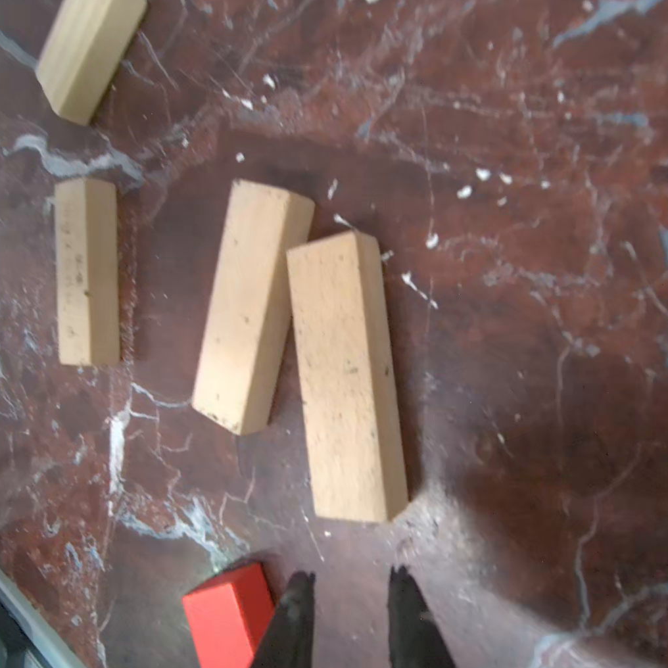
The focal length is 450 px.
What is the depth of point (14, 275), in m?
0.251
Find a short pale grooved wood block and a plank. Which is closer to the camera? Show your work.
Short pale grooved wood block: pixel (267, 214), depth ≈ 13.9 cm
Plank: pixel (105, 2), depth ≈ 17.7 cm
Depths: 13.9 < 17.7
Closer to the camera: short pale grooved wood block
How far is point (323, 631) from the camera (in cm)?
15.0
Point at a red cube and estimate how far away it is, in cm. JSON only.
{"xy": [227, 608], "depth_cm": 15.1}
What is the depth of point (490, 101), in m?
0.117
